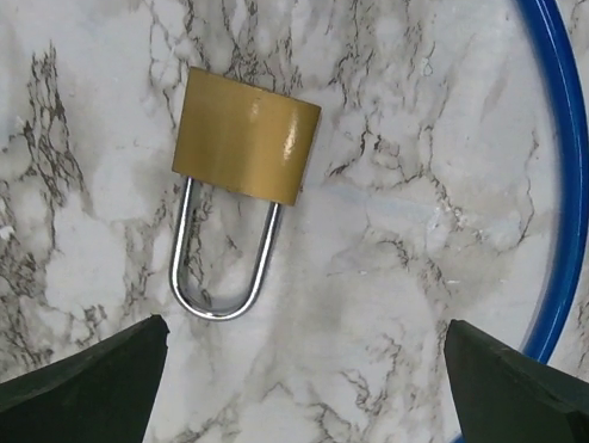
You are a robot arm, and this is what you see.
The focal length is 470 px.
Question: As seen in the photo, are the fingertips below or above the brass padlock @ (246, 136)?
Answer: below

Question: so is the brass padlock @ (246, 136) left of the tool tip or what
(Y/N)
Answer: Y

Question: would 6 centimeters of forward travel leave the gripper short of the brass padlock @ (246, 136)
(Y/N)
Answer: Y

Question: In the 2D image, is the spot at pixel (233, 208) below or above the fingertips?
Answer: above

